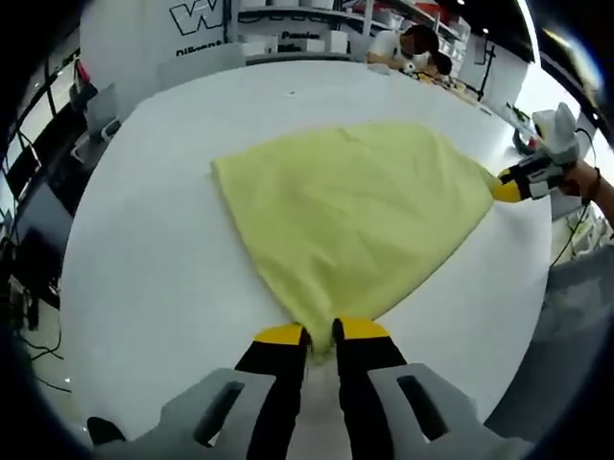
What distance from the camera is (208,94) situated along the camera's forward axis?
1.323 feet

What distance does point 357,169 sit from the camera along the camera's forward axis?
0.204m

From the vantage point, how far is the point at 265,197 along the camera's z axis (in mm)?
171

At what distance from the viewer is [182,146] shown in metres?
0.244

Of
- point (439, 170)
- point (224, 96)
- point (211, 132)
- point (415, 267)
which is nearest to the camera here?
point (415, 267)

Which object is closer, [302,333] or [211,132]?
[302,333]

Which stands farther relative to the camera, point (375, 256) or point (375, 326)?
point (375, 256)

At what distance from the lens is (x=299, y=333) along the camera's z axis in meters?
0.096

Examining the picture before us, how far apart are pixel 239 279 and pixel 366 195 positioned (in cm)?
13.1

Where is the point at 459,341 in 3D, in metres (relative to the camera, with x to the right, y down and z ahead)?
(0.118, 0.090, 0.112)

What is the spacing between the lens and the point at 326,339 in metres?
0.110

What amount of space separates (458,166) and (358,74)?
2.006 feet

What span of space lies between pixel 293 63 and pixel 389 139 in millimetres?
768

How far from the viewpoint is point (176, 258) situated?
0.144 metres

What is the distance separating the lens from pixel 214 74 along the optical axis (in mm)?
616

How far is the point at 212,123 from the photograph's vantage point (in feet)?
0.934

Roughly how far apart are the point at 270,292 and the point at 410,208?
0.144 meters

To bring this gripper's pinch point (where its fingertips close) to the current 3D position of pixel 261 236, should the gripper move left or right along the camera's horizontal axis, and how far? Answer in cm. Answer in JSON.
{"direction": "left", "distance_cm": 3.5}

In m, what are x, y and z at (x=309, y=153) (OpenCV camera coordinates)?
(-0.002, -0.085, 0.217)

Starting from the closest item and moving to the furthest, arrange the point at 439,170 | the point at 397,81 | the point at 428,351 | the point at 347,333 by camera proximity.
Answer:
the point at 347,333
the point at 428,351
the point at 439,170
the point at 397,81

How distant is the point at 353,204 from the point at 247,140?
0.570 feet

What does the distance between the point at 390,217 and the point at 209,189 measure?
0.180 meters

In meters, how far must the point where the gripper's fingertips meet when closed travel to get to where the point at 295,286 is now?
0.016

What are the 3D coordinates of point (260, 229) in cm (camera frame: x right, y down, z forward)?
(-4.0, 0.0, 15.4)

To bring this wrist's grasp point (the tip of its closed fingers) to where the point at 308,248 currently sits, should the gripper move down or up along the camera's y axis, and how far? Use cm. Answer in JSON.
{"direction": "up", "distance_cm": 3.7}

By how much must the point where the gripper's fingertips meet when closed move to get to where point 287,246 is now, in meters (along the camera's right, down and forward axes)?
(-0.015, -0.038, 0.021)

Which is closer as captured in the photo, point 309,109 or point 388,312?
point 388,312
